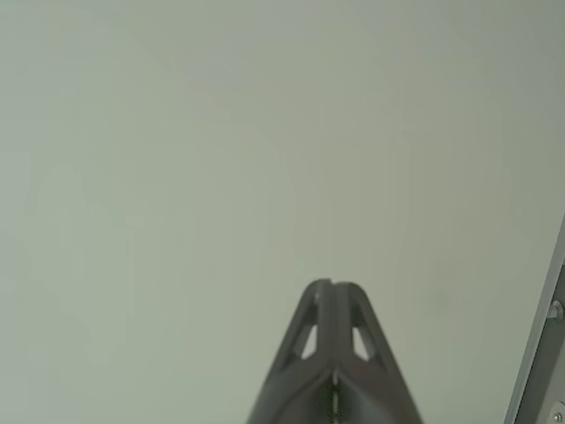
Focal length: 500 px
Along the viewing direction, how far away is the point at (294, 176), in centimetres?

65.3 cm

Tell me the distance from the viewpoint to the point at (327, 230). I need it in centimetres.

68.4 cm

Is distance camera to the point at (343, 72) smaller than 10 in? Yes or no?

no

